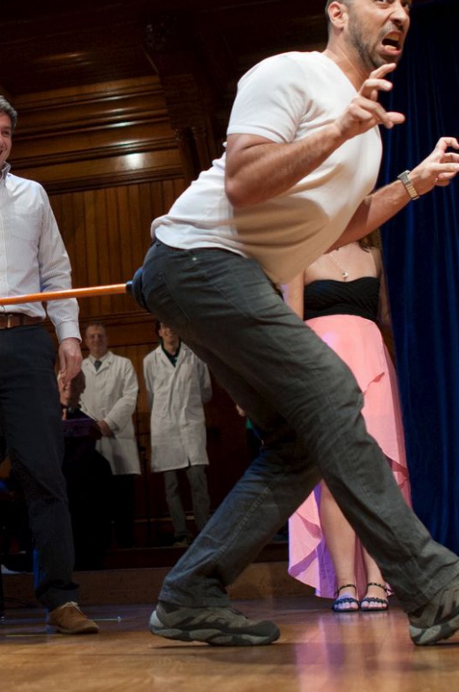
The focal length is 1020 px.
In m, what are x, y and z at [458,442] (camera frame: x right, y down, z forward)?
(0.76, 0.32, 3.37)

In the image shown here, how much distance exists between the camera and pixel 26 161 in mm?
6857

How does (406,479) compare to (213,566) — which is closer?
(213,566)

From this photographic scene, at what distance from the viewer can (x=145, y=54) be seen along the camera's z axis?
568 cm

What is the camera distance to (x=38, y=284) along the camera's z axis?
2924 millimetres

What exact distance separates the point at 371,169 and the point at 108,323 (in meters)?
5.08

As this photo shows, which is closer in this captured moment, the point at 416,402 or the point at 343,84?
the point at 343,84

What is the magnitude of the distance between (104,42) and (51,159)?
1903 millimetres

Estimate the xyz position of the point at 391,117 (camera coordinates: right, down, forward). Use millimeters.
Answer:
(252, -355, 1570)

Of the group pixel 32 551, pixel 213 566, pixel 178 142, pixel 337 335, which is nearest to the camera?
pixel 213 566

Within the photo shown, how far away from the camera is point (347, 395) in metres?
1.63

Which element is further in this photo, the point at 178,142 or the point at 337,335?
the point at 178,142

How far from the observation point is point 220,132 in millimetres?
6124

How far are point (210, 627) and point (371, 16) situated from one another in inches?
45.1

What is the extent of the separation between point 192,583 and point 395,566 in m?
0.41

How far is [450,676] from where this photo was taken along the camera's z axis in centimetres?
124

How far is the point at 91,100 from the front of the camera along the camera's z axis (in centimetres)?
653

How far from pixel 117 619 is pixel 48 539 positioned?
0.48m

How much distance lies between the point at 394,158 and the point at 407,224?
28 centimetres

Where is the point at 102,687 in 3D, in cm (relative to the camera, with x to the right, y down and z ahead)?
(-16, 44, 133)

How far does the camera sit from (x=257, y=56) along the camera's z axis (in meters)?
5.94

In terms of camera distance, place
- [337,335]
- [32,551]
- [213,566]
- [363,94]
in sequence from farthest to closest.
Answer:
[32,551]
[337,335]
[213,566]
[363,94]

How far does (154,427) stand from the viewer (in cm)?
571
